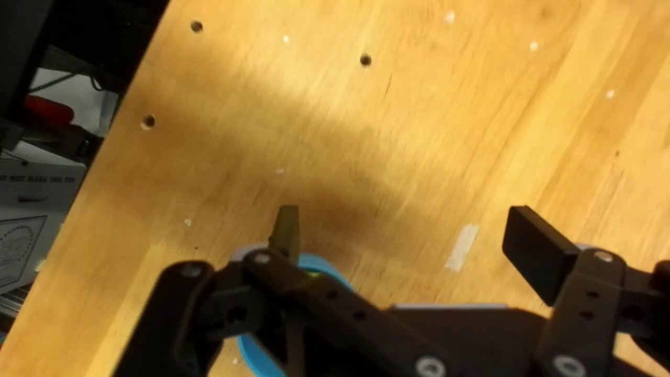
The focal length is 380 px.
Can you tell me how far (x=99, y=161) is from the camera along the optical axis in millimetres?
297

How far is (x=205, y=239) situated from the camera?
0.303 m

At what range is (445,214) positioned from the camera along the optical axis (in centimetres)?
31.1

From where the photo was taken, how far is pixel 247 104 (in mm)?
300

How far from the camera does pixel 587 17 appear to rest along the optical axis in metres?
0.313

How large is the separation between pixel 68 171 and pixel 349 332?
3.561ft

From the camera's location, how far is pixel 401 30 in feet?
0.999

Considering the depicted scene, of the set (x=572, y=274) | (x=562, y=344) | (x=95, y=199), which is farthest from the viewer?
(x=95, y=199)

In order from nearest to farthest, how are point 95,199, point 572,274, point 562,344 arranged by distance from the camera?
1. point 562,344
2. point 572,274
3. point 95,199

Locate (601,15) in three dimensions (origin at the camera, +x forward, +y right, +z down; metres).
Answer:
(0.314, 0.216, -0.142)

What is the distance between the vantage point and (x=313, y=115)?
0.303 metres

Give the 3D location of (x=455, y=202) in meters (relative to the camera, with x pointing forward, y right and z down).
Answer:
(0.311, 0.096, 0.010)

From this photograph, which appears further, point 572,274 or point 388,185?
point 388,185

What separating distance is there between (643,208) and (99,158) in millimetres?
442

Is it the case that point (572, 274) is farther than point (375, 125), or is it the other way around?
point (375, 125)

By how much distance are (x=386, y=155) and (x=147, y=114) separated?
18.9 cm

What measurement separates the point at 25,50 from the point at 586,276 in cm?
38.0

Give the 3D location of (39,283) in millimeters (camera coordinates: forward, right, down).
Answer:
(298, -230, 73)

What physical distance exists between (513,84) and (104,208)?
338mm

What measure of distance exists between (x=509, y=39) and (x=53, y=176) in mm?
991

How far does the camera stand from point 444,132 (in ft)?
1.013

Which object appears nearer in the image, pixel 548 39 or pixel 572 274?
pixel 572 274

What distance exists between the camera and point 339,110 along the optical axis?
0.304 m
